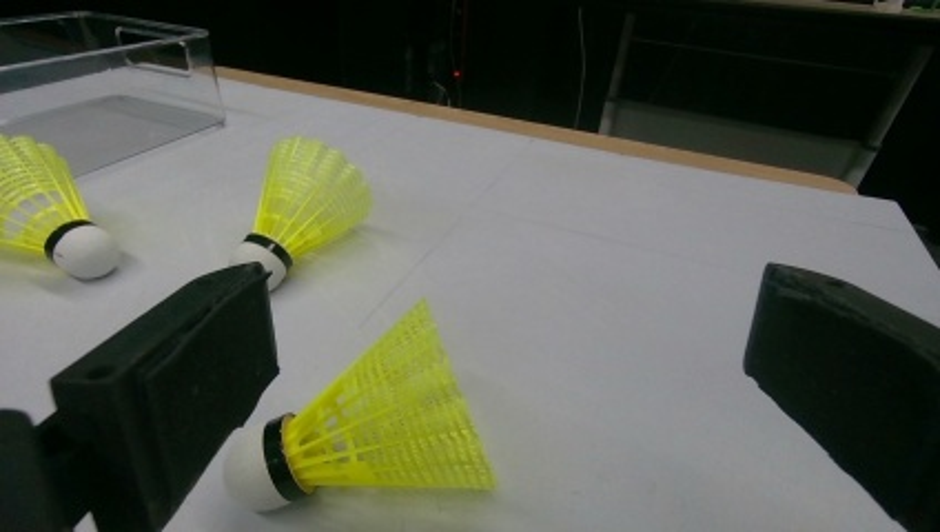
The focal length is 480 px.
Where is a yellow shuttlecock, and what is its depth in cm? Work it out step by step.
Location: (315, 205)
Endpoints: (259, 202), (342, 233)
Size in pixels = sqrt((342 - 259)^2 + (233 - 202)^2) = 89 px
Real size: about 4.5 cm
Depth = focal length * real size / size in pixels = 480 * 4.5 / 89 = 24.3 cm
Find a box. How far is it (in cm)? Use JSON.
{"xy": [109, 85], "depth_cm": 33.4}
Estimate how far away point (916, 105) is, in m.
1.239
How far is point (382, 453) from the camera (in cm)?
14.0
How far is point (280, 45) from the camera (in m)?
1.387
